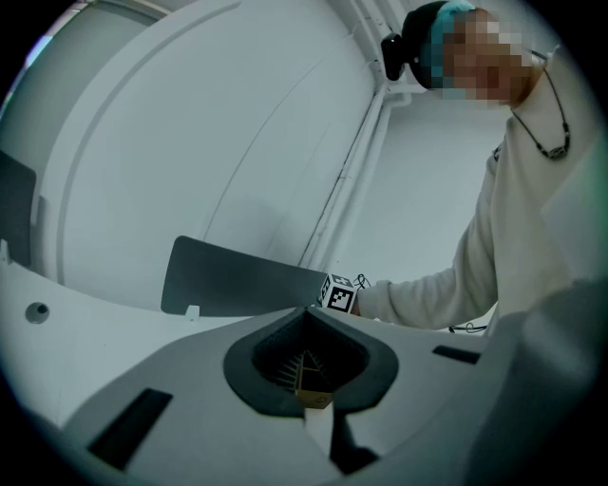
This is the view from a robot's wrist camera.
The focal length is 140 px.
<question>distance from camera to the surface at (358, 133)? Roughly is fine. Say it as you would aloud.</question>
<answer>Eight hundred thirty-four millimetres</answer>
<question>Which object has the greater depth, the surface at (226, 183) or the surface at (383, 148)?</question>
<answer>The surface at (383, 148)</answer>
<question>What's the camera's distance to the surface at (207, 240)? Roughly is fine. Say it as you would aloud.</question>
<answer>Four hundred thirty-two millimetres</answer>
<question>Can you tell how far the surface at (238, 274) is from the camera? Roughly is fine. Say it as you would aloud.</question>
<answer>Four hundred twenty-seven millimetres</answer>
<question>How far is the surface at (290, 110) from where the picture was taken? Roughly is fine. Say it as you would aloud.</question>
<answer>Four hundred seventy-two millimetres</answer>
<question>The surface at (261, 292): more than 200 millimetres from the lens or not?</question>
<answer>Yes</answer>
